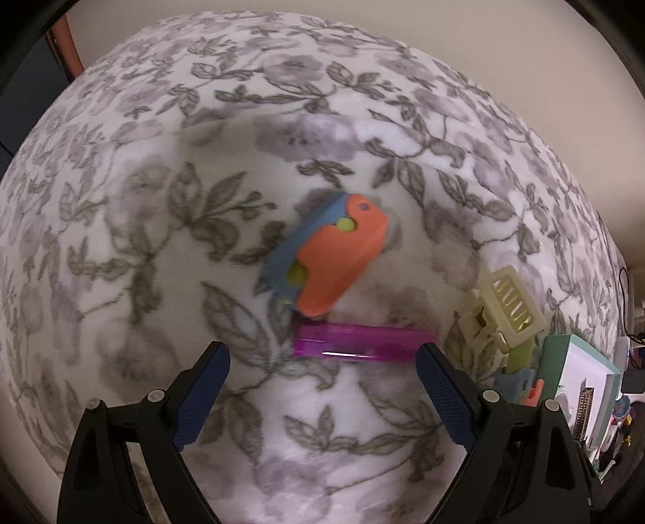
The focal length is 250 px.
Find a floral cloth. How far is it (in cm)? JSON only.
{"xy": [161, 201], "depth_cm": 13.8}
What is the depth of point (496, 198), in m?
0.167
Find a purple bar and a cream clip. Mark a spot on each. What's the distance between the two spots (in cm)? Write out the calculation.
Purple bar: pixel (362, 347), depth: about 12.6 cm
Cream clip: pixel (504, 306), depth: about 12.2 cm
Offset across the image: about 9.4 cm
Depth offset = 12.6 - 12.2 = 0.4 cm
Distance = sqrt(offset across the image^2 + depth offset^2) = sqrt(9.4^2 + 0.4^2) = 9.4 cm
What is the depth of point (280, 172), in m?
0.153
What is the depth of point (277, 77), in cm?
17.7
